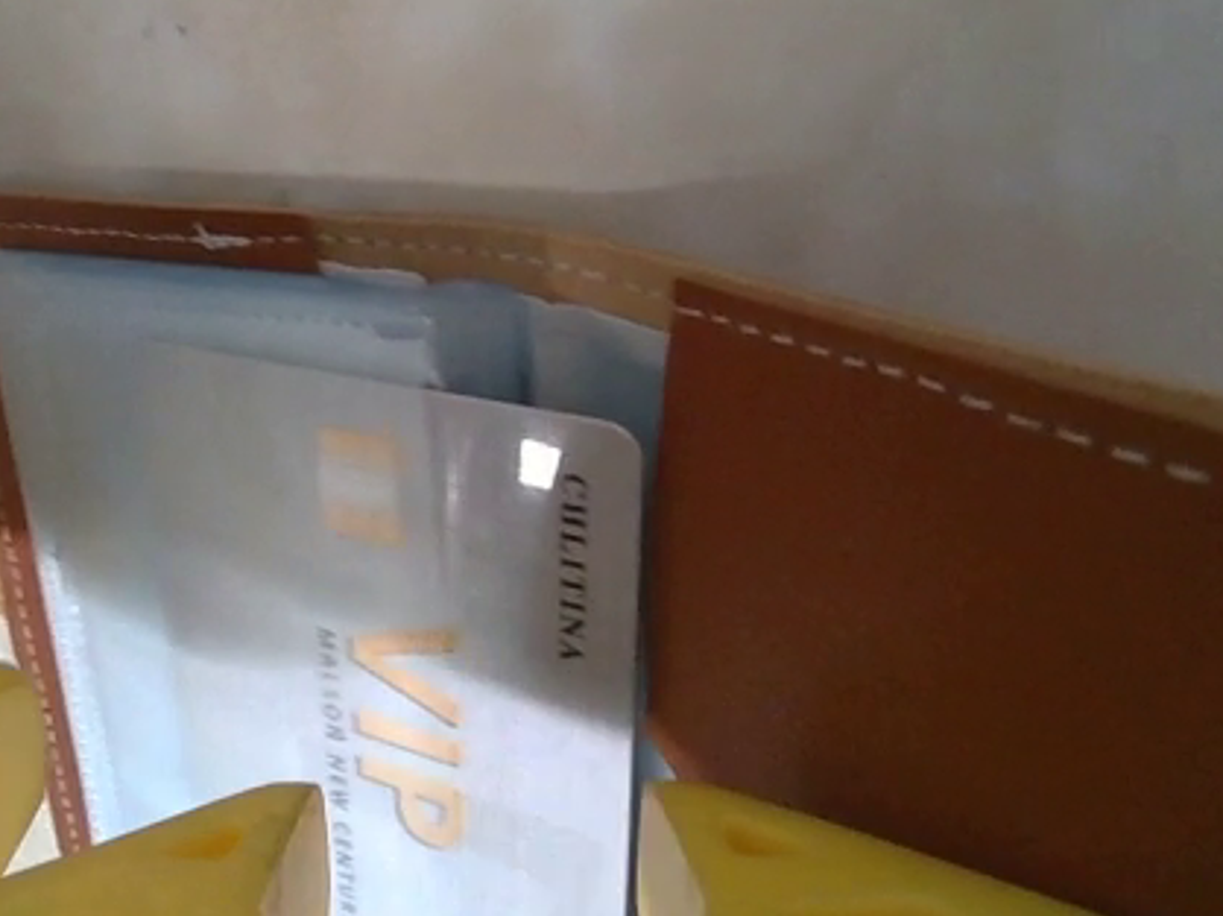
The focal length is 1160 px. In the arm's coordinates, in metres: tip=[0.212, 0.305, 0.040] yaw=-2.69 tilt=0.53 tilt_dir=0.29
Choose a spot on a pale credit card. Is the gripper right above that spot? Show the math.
Pale credit card: pixel (478, 566)
Where the gripper would land: (566, 734)
Offset right in the image ≈ -0.010 m
Offset up in the image ≈ 0.015 m
Image right, in the arm's axes = (cos(yaw), sin(yaw)) = (cos(-2.69), sin(-2.69)) = (-0.900, -0.436)
Image up, in the arm's axes = (-sin(yaw), cos(yaw)) = (0.436, -0.900)
Move = offset right · image right + offset up · image up = -0.010 · (-0.900, -0.436) + 0.015 · (0.436, -0.900) = (0.016, -0.009) m
Target = tip + move = (0.212, 0.305) + (0.016, -0.009) = (0.228, 0.296) m
Distance to move = √(0.016² + (-0.009)²) = 0.018 m
Lined up (within 0.02 m)? 0.018 < 0.02, so yes
